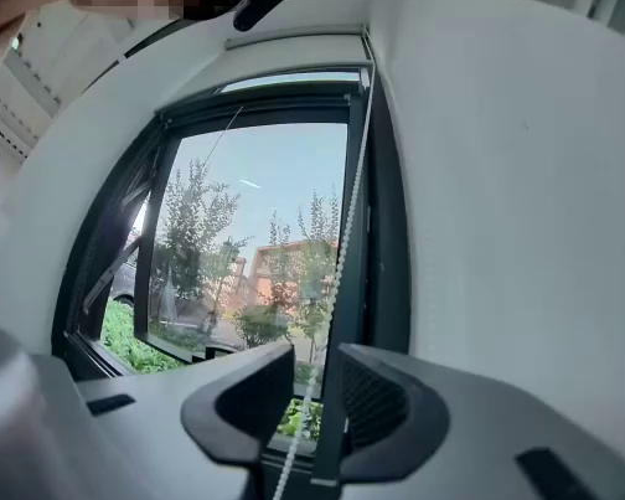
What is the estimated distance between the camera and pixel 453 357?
95 millimetres

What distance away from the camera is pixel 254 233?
47.0cm

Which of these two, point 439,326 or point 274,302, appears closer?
point 439,326

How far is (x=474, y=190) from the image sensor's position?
92 millimetres

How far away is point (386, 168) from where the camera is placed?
0.848 feet

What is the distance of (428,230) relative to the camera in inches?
6.37

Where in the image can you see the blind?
[540,187]

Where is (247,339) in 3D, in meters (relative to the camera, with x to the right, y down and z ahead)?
(-0.164, 0.224, 0.431)

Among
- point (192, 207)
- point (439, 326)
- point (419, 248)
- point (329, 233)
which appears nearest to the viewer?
point (439, 326)

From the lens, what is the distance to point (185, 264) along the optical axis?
0.493 meters

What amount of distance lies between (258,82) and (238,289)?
1.924ft

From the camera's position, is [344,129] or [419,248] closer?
[419,248]

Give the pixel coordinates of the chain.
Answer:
(347,225)

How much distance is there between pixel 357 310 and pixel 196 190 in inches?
22.89

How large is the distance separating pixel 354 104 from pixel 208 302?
630mm

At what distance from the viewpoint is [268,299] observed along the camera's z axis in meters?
0.439

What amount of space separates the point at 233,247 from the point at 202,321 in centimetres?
22.6

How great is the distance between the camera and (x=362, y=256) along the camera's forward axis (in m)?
0.249

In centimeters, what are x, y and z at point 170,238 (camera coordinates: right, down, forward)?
(-45.1, -3.6, 51.5)
